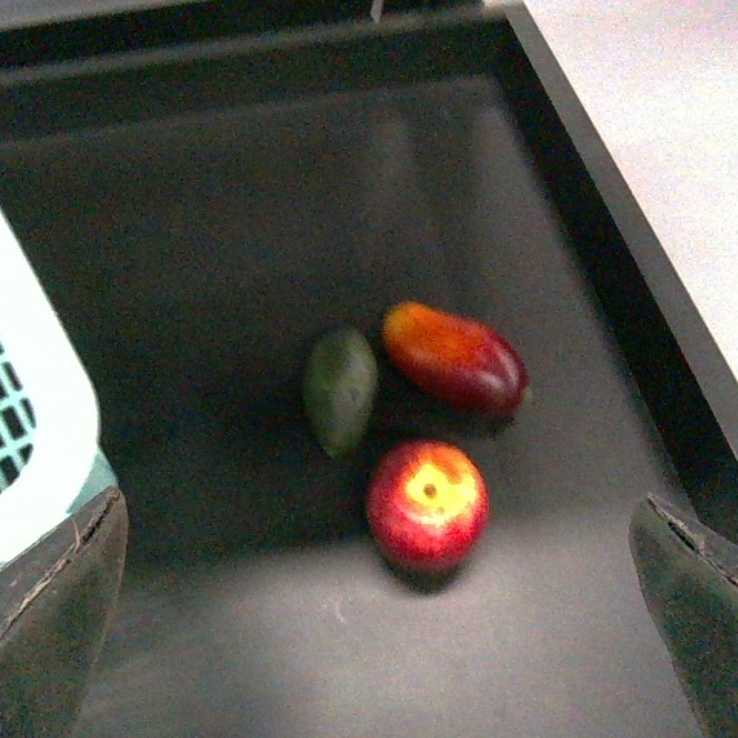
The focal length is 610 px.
In the pointing direction, the distance still to close between the jaws and the long red-orange mango @ (457, 355) is 0.318 meters.
The dark green mango @ (339, 388) sits 0.340 meters from the gripper's fingertips.
To line the gripper up with the long red-orange mango @ (457, 355), it needs to move 0.085 meters to the right.
